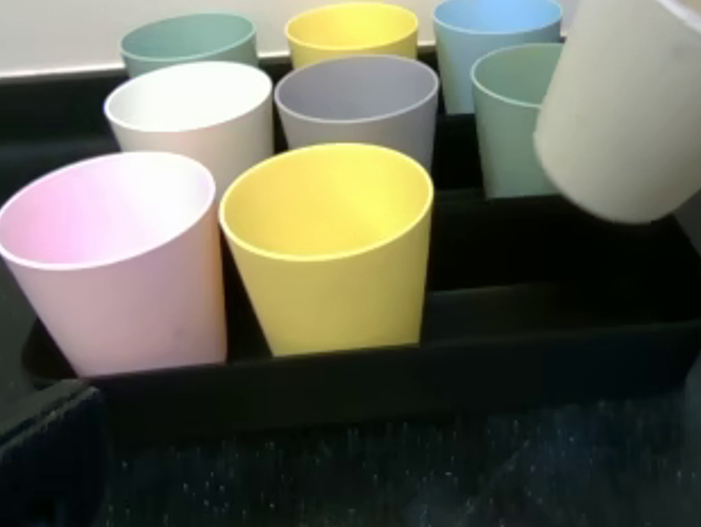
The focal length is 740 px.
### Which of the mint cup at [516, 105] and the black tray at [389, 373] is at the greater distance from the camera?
The mint cup.

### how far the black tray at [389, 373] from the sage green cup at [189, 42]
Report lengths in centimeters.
26.7 centimeters.

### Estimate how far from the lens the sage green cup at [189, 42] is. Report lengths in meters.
0.440 meters.

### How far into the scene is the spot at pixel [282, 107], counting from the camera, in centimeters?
33.0 centimeters.

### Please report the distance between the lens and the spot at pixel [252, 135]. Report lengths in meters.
0.335 meters.

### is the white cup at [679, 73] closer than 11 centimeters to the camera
No.

